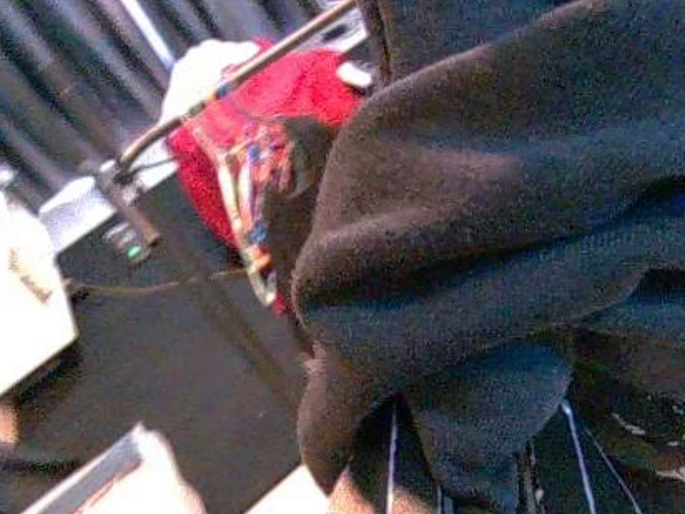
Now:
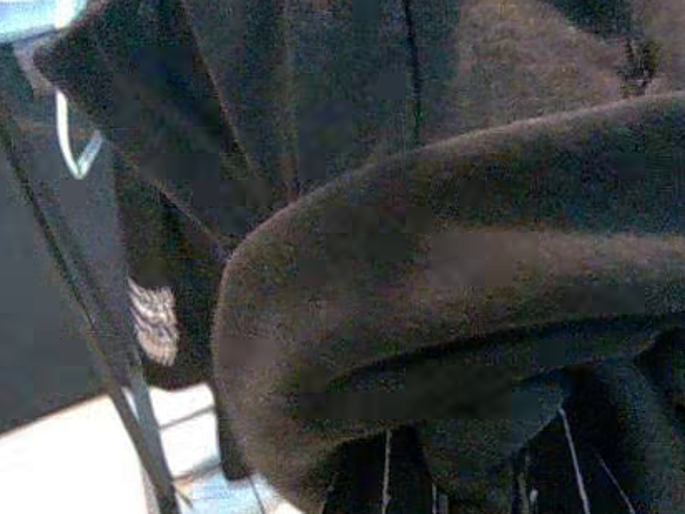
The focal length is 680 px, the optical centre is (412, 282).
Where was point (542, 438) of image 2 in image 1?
on the gripper
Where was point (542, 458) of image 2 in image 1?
on the gripper
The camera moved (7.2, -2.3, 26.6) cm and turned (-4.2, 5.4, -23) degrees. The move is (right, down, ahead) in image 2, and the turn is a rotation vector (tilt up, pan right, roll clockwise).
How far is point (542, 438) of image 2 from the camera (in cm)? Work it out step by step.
Match in image 1: it moves with the camera, so can't triangulate
Depth ≈ 8.0 cm
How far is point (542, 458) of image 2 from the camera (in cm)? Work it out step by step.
Match in image 1: it moves with the camera, so can't triangulate
Depth ≈ 7.7 cm
